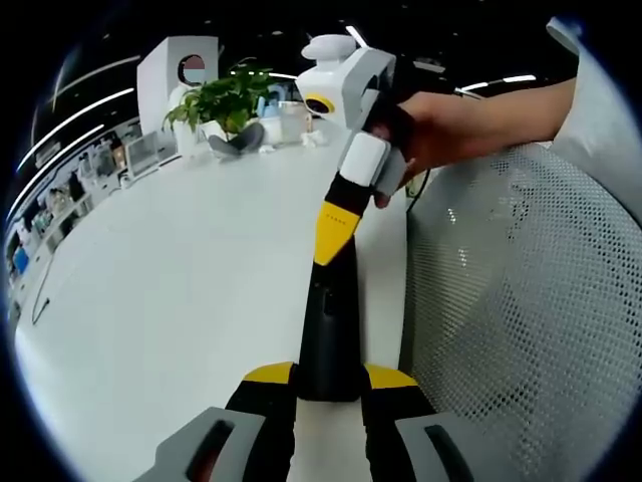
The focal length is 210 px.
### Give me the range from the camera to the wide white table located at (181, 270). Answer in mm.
183

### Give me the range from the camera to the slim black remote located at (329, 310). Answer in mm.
133

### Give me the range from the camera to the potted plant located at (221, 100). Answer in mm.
424

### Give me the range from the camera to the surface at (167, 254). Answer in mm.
202

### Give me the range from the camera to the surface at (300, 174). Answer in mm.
364

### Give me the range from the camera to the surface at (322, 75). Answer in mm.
110

